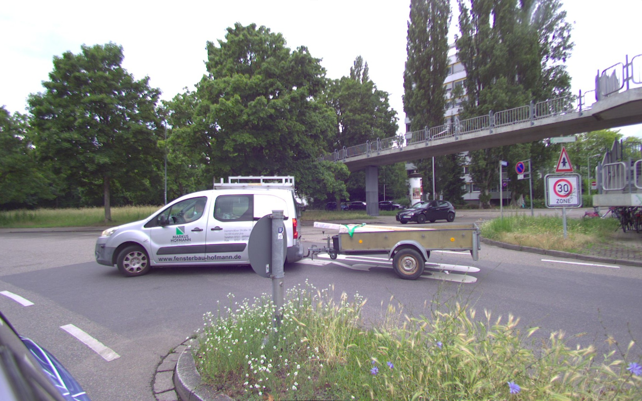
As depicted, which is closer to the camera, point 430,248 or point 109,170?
point 430,248

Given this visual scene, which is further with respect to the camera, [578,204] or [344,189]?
[344,189]

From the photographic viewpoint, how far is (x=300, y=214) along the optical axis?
6.72 m

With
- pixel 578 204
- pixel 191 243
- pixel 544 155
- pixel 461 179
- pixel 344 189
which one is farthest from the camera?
pixel 461 179

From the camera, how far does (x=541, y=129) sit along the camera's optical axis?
63.1 ft

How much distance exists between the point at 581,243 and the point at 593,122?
475 inches

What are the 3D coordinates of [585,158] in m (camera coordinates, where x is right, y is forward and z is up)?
(55.70, 68.88, 8.15)

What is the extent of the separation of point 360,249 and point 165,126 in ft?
71.0

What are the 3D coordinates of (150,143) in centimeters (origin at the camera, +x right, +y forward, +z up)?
(-1100, 2220, 359)

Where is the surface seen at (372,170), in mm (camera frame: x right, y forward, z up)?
(5080, 30020, 2538)

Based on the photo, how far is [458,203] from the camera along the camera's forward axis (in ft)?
167

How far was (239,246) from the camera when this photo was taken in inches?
261

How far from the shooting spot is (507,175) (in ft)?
166

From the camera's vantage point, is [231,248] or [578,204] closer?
[231,248]

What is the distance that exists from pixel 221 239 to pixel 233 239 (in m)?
0.25

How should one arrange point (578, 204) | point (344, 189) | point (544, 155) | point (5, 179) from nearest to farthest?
point (578, 204), point (344, 189), point (5, 179), point (544, 155)

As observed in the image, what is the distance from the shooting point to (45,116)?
66.5 ft

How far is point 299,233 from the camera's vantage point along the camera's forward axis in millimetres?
6697

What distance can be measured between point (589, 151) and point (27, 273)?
296ft

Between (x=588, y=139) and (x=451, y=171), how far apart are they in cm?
4195

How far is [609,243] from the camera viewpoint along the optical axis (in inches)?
387

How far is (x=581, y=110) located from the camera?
55.4ft

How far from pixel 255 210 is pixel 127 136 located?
18.8 m
